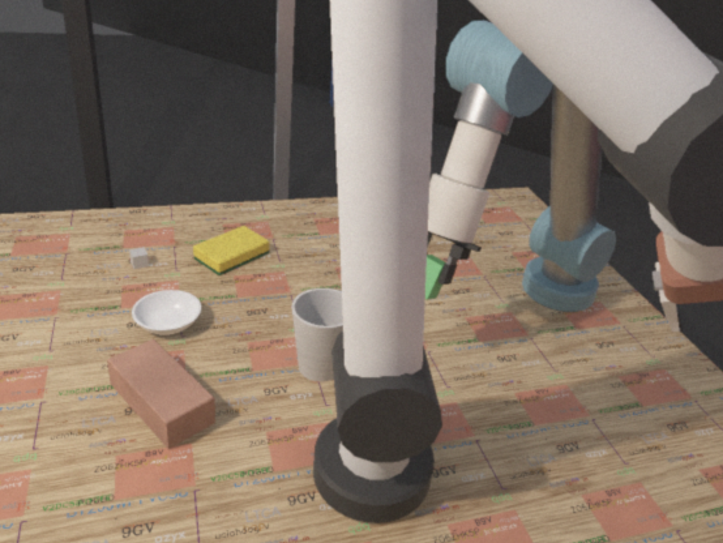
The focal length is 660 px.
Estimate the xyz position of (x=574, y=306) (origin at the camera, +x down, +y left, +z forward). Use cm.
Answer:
(5.2, -32.3, 99.2)

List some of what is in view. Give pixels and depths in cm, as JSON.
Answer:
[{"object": "cup", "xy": [317, 337], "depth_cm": 78.1}, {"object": "bowl", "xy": [166, 311], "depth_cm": 91.6}, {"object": "sponge", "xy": [231, 249], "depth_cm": 102.1}, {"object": "block", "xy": [162, 393], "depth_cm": 73.8}]

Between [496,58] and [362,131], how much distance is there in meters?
0.31

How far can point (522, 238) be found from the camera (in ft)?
3.88

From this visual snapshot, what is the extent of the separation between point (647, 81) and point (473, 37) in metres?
0.39

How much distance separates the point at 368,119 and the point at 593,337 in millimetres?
628

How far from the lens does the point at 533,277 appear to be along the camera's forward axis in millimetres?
1011

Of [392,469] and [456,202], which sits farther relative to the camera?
[456,202]

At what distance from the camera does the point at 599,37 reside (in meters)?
0.38

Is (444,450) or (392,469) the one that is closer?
(392,469)

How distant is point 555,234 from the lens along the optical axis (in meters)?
0.96

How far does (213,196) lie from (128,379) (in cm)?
218.3

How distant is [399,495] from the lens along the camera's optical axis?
660 mm

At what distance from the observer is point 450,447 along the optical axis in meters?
0.76

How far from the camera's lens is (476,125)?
2.437 ft

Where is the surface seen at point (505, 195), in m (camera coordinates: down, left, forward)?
(-0.155, -0.293, 1.324)

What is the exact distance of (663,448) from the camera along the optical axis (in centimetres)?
78.7
